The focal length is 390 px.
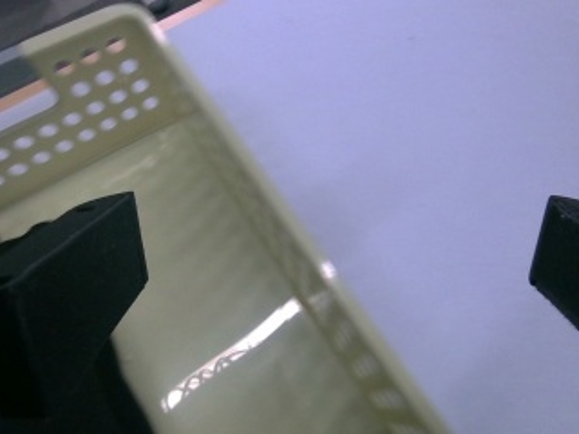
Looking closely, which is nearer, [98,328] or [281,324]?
[98,328]

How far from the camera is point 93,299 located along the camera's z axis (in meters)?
0.070

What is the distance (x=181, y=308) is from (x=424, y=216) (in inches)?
6.08

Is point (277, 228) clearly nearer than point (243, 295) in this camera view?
Yes

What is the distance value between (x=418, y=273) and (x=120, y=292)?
18.5cm

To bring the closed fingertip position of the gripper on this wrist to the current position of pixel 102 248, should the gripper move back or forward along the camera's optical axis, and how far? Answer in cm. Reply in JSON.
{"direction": "back", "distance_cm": 3.5}

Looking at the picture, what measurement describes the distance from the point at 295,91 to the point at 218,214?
0.111 metres

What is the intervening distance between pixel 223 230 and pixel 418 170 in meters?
0.132

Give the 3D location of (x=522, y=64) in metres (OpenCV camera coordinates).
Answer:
(0.178, -0.117, 0.288)

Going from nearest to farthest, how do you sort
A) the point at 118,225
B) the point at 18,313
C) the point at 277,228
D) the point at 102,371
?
1. the point at 18,313
2. the point at 118,225
3. the point at 277,228
4. the point at 102,371

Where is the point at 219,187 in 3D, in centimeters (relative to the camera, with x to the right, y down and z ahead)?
(-4.4, -1.9, 25.5)

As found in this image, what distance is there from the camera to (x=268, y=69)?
300 millimetres

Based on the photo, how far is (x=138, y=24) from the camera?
0.217 meters

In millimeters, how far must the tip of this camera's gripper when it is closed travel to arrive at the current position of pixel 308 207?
142

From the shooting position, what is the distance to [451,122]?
0.269 meters

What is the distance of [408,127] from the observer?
0.270m

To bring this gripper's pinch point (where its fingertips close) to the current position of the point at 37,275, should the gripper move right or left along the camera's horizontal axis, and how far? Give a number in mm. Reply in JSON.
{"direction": "left", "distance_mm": 48}

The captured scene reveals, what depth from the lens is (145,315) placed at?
22.4 centimetres

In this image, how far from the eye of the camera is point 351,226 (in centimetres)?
24.1

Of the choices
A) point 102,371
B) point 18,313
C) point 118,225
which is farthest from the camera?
point 102,371

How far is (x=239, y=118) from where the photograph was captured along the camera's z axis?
281mm

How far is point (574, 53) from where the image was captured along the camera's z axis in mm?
289

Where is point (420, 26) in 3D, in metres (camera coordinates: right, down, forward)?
(0.107, -0.155, 0.311)

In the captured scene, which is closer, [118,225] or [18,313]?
[18,313]

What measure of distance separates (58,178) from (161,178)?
6.8cm

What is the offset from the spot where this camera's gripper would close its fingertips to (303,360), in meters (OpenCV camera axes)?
(-0.004, 0.081, 0.101)

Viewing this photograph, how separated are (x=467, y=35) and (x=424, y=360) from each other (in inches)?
9.96
